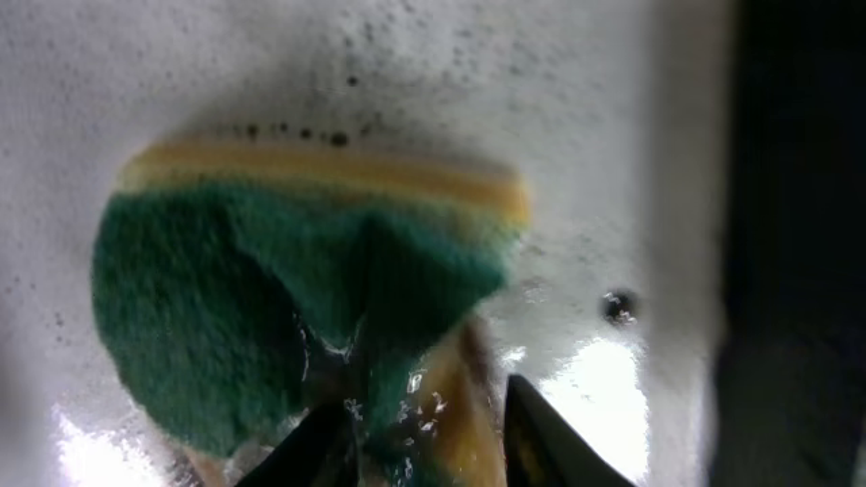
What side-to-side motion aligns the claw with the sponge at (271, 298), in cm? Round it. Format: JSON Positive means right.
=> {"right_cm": -3}
